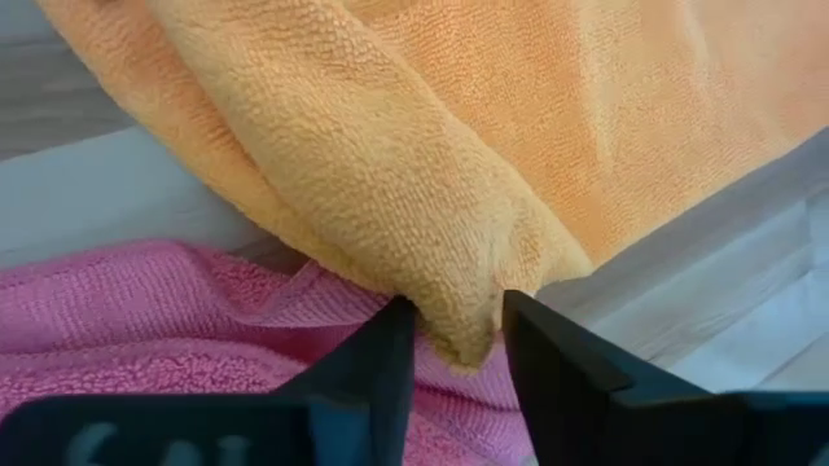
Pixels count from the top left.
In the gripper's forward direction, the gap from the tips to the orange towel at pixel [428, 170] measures 1.3 centimeters.
